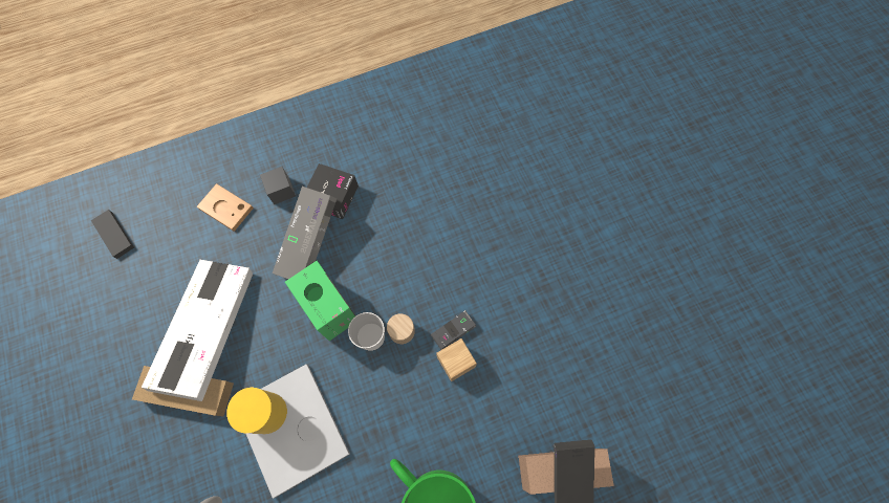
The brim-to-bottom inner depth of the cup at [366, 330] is 0.043 m.
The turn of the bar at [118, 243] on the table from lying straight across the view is 52°.
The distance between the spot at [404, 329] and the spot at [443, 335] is 0.055 m.
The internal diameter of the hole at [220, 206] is 0.023 m.
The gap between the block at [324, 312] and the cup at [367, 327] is 0.006 m.
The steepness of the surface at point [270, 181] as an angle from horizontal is 0°.
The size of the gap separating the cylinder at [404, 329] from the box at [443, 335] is 0.023 m.
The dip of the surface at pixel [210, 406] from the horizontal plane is 0°.
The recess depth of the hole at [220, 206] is 0.004 m.
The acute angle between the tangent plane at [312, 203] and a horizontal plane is 18°.
